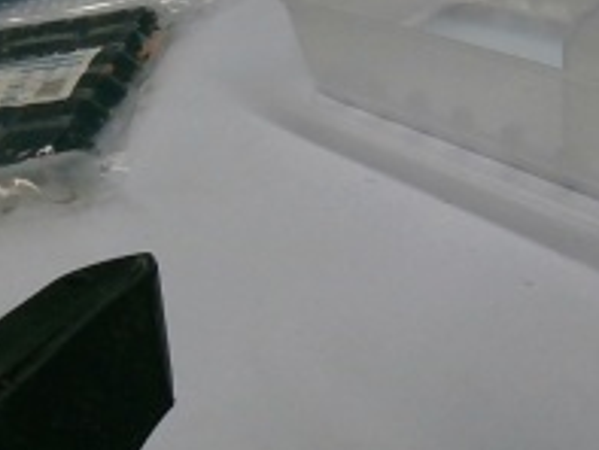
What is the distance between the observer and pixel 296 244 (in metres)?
0.251

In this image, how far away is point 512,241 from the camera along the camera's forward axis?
0.222m

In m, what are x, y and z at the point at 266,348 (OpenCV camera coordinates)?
(-0.010, 0.039, 0.215)

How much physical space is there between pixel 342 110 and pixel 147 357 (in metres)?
0.242

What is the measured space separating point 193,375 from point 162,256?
6.4 cm

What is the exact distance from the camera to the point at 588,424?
0.163 meters

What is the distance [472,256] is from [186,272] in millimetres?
105

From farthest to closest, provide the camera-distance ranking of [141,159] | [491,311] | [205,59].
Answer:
[205,59], [141,159], [491,311]

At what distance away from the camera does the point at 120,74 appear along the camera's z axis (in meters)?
0.377

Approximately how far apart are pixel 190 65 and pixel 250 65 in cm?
3.8

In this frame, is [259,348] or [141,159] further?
[141,159]

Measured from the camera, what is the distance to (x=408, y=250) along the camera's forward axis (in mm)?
232

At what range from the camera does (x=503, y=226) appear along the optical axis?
9.01 inches

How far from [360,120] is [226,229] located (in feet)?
0.277

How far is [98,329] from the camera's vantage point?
0.079 meters

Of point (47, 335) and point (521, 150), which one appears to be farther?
point (521, 150)

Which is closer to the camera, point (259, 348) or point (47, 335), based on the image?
point (47, 335)

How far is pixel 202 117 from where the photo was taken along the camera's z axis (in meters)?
0.345

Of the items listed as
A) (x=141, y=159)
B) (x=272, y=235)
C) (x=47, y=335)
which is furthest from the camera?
(x=141, y=159)

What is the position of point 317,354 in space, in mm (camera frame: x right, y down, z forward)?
(6, 40, 207)

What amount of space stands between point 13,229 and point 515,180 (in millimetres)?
209

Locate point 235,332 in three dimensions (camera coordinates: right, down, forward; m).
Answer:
(-0.020, 0.036, 0.223)

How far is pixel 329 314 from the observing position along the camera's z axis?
0.218 meters
